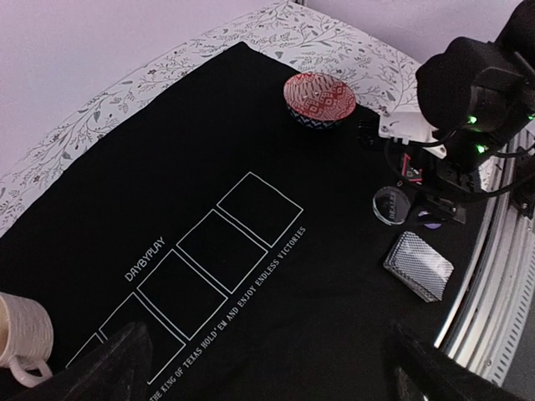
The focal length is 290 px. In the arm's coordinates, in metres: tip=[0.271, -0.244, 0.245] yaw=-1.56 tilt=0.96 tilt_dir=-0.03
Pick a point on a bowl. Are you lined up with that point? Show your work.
Bowl: at (320, 100)
Where the gripper would land if it went straight down: (252, 342)
Error right in the picture ≈ 0.109 m
Error up in the picture ≈ 0.378 m
Picture right, in the arm's axes = (cos(yaw), sin(yaw)) = (cos(-1.56), sin(-1.56)) = (0.011, -1.000)
Picture up, in the arm's axes = (-sin(yaw), cos(yaw)) = (1.000, 0.011)
Move = error right * picture right + error up * picture up = 0.109 * (0.011, -1.000) + 0.378 * (1.000, 0.011) = (0.379, -0.105) m
Target = tip + move = (0.271, -0.244) + (0.379, -0.105) = (0.650, -0.349) m
Distance to move = sqrt(0.379^2 + (-0.105)^2) = 0.393 m
Lined up (within 0.02 m)? 0.393 >= 0.02, so no
